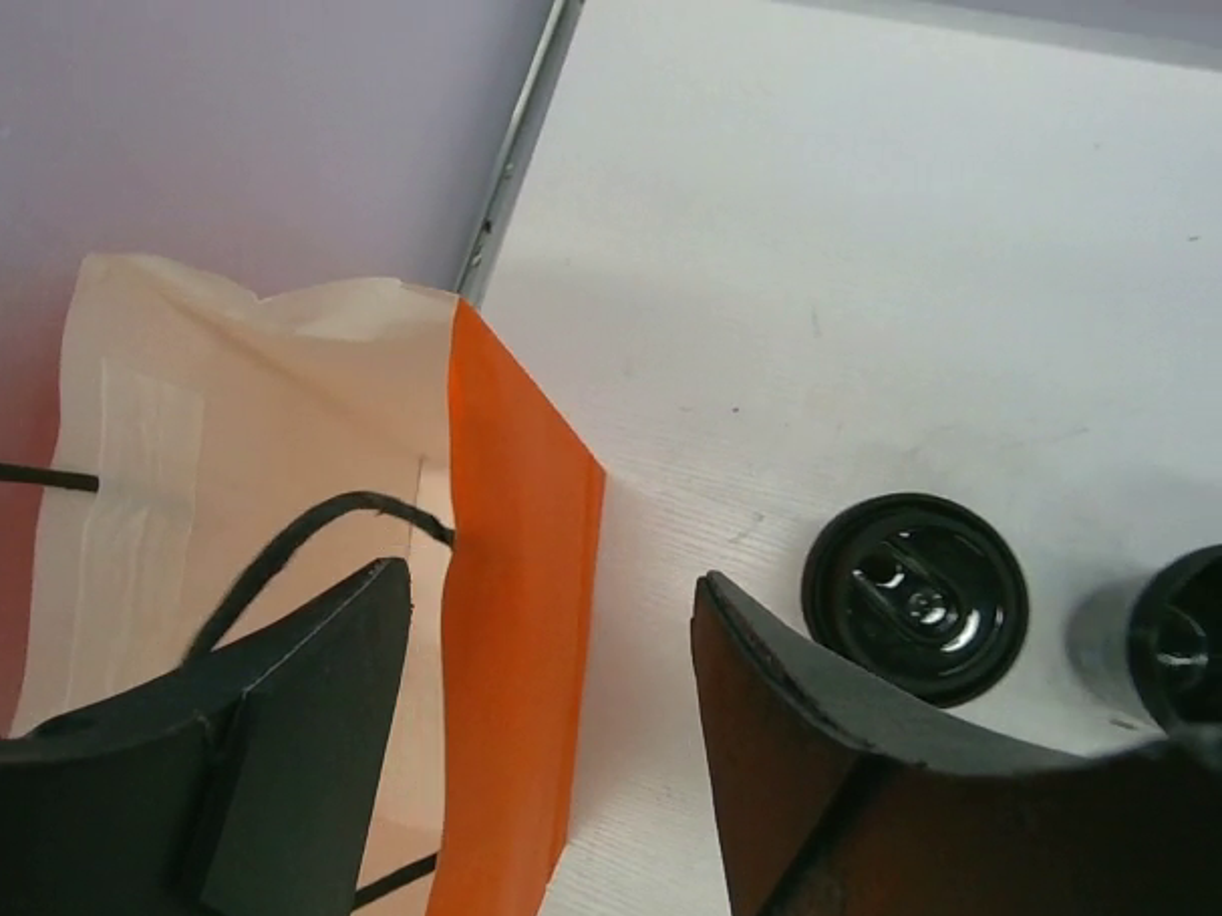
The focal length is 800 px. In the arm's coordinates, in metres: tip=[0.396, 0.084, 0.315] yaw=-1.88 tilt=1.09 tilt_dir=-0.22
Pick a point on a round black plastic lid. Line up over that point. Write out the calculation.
Round black plastic lid: pixel (914, 594)
Going straight down, the gripper lands at: (656, 626)
Offset right in the image: about 0.112 m
Offset up in the image: about 0.011 m
Image right, in the arm's axes = (cos(yaw), sin(yaw)) = (cos(-1.88), sin(-1.88)) = (-0.304, -0.953)
Image up, in the arm's axes = (-sin(yaw), cos(yaw)) = (0.953, -0.304)
Move = offset right * image right + offset up * image up = 0.112 * (-0.304, -0.953) + 0.011 * (0.953, -0.304) = (-0.024, -0.110) m
Target = tip + move = (0.396, 0.084) + (-0.024, -0.110) = (0.372, -0.026) m
Distance to move = sqrt((-0.024)^2 + (-0.110)^2) = 0.113 m
Lined up already (within 0.02 m)? 0.113 >= 0.02, so no
